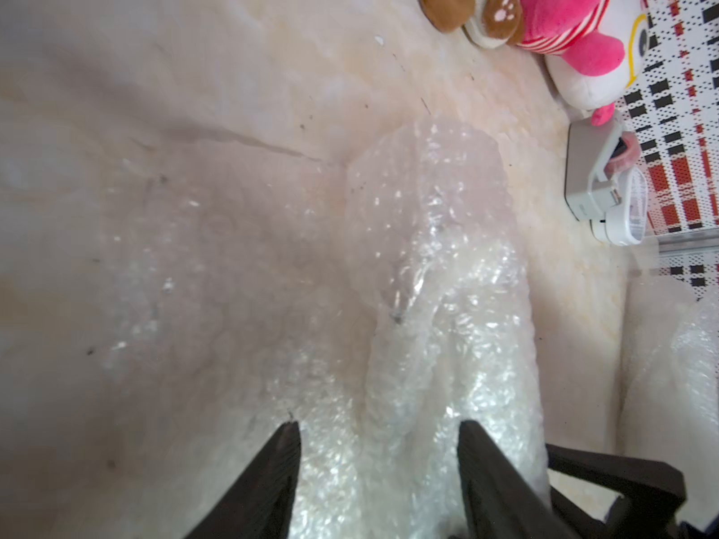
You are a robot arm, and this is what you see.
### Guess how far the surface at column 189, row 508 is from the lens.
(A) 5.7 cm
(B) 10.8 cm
(B) 10.8 cm

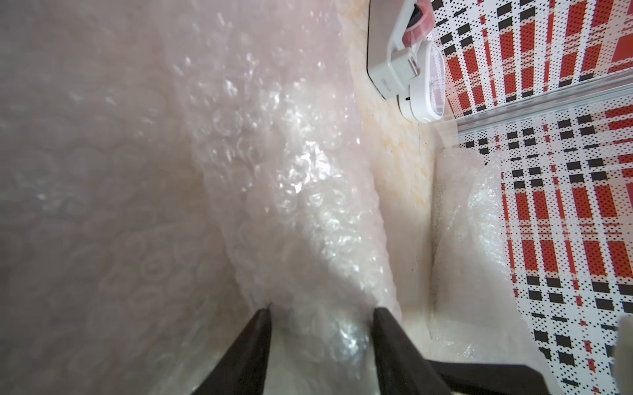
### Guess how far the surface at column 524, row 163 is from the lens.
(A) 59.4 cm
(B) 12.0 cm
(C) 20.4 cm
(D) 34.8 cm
(A) 59.4 cm

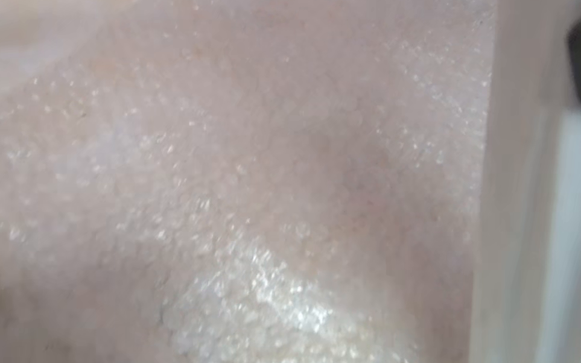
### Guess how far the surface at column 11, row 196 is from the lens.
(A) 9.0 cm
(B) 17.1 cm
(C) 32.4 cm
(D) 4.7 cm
(B) 17.1 cm

